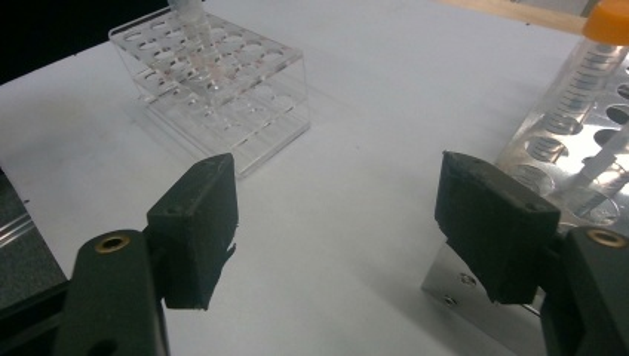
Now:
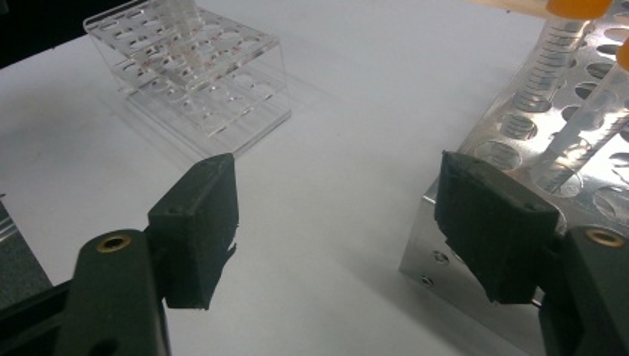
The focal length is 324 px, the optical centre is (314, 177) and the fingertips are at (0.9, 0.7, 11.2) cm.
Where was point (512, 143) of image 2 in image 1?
[543, 166]
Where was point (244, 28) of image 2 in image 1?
[267, 42]
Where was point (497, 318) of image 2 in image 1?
[521, 341]
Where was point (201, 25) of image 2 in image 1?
[223, 37]
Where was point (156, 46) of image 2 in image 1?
[180, 58]
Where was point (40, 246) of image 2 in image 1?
[60, 251]
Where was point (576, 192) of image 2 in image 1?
[607, 217]
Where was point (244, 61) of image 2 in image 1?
[267, 75]
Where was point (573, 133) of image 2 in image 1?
[607, 158]
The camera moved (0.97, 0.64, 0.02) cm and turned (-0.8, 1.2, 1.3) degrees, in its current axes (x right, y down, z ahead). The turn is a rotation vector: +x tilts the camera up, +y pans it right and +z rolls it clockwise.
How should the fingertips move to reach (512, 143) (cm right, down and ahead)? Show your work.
In image 1: (543, 166)
Lens distortion: small
Without the rotation = (543, 166) rotated by (0.8, -1.2, -1.3) degrees = (533, 157)
Parallax in x = 533 - 512 = 21 px
Pixels from centre = 533 - 314 = 219 px
Depth = (focal length × move right - pixels from centre × move ahead) / parallax = (324 × 0.97 - 219 × 0.02) / 21 = (314.28 - 4.38) / 21 = 309.9 / 21 = 14.8 cm
Right of the camera ≈ 9.2 cm
Down from the camera ≈ -1.6 cm
From the fingertips = (right, down, depth) - fingertips = (9.2, -1.6, 14.8) - (0.9, 0.7, 11.2) = (8.3, -2.3, 3.6) cm
Between the fingers? no
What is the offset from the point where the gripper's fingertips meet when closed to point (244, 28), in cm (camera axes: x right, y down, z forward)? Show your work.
In image 1: (267, 42)
Lens distortion: small
Without the rotation = (267, 42) rotated by (0.8, -1.2, -1.3) degrees = (257, 37)
Parallax in x = 257 - 244 = 13 px
Pixels from centre = 257 - 314 = -57 px
Depth = (focal length × move right - pixels from centre × move ahead) / parallax = (324 × 0.97 - (-57) × 0.02) / 13 = (314.28 - (-1.14)) / 13 = 315.42 / 13 = 24.3 cm
Right of the camera = (x - centre x) × depth / focal length = (244 - 314) × 24.3 / 324 = -5.2 cm
Down from the camera = (y - centre y) × depth / focal length = (28 - 177) × 24.3 / 324 = -11.2 cm
From the fingertips = (right, down, depth) - fingertips = (-5.2, -11.2, 24.3) - (0.9, 0.7, 11.2) = (-6.1, -11.9, 13.1) cm
Between the fingers? no
